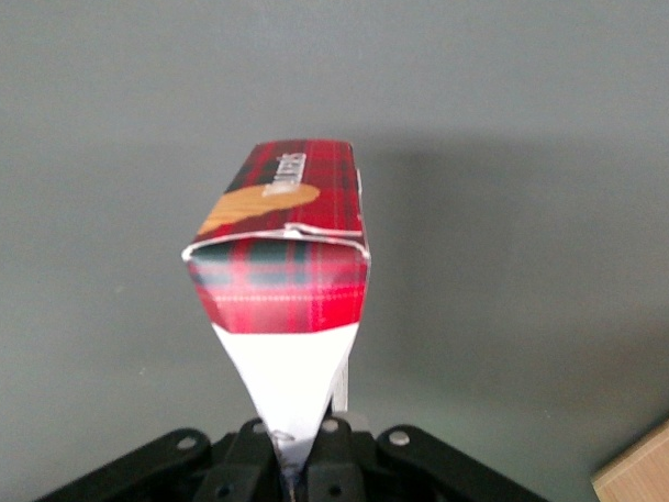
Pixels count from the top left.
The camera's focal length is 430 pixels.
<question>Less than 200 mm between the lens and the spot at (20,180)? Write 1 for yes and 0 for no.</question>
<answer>0</answer>
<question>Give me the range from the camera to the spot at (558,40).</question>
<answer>307 mm</answer>
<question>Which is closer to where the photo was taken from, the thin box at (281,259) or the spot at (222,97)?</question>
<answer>the thin box at (281,259)</answer>
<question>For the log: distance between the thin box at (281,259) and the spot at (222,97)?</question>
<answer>290 mm</answer>
